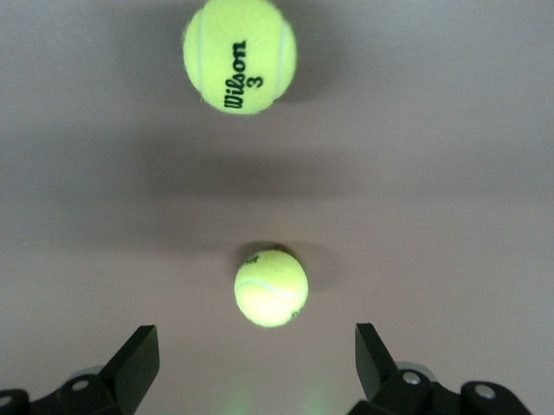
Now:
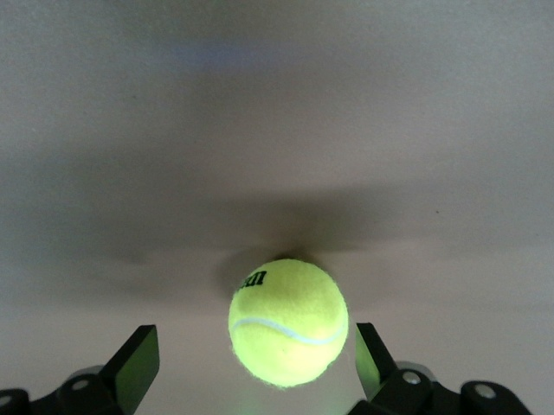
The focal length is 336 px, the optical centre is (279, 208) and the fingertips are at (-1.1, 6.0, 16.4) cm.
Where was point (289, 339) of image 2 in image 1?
[269, 292]
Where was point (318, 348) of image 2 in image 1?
[286, 301]
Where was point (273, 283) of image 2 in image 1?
[263, 261]
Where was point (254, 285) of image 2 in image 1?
[251, 262]
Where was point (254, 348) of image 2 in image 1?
[249, 298]
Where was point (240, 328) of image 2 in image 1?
[241, 286]
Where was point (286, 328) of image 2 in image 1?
[268, 286]
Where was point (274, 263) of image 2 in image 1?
[264, 251]
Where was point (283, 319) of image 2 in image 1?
[266, 281]
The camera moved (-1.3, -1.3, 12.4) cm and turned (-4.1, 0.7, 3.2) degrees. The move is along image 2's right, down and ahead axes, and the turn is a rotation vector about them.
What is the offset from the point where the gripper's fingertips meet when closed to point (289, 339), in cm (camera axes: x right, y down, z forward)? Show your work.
Same point in image 1: (269, 292)
Lens distortion: small
Corrected for the turn = (269, 292) rotated by (4.1, -0.7, -3.2) degrees = (269, 267)
Disparity in y = 267 - 339 = -72 px
Pixels from centre = 267 - 208 = 59 px
Depth = (focal length * move down - pixels from centre * move ahead) / disparity = (336 * (-1.3) - 59 * 12.4) / (-72) = (-436.8 - 731.6) / (-72) = -1168.4 / (-72) = 16.2 cm
Right of the camera = (x - centre x) * depth / focal length = (289 - 279) * 16.2 / 336 = 0.5 cm
Down from the camera = (y - centre y) * depth / focal length = (339 - 208) * 16.2 / 336 = 6.3 cm
From the fingertips = (right, down, depth) - fingertips = (0.5, 6.3, 16.2) - (-1.1, 6.0, 16.4) = (1.6, 0.3, -0.2) cm
Would the fingertips close on that exact spot? yes
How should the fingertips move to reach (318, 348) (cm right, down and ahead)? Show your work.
Same point in image 1: (286, 301)
Lens distortion: small
Corrected for the turn = (286, 301) rotated by (4.1, -0.7, -3.2) degrees = (286, 275)
Disparity in y = 275 - 348 = -73 px
Pixels from centre = 275 - 208 = 67 px
Depth = (focal length * move down - pixels from centre * move ahead) / disparity = (336 * (-1.3) - 67 * 12.4) / (-73) = (-436.8 - 830.8) / (-73) = -1267.6 / (-73) = 17.4 cm
Right of the camera = (x - centre x) * depth / focal length = (318 - 279) * 17.4 / 336 = 2.0 cm
Down from the camera = (y - centre y) * depth / focal length = (348 - 208) * 17.4 / 336 = 7.2 cm
From the fingertips = (right, down, depth) - fingertips = (2.0, 7.2, 17.4) - (-1.1, 6.0, 16.4) = (3.1, 1.2, 1.0) cm
Would the fingertips close on that exact spot? maybe
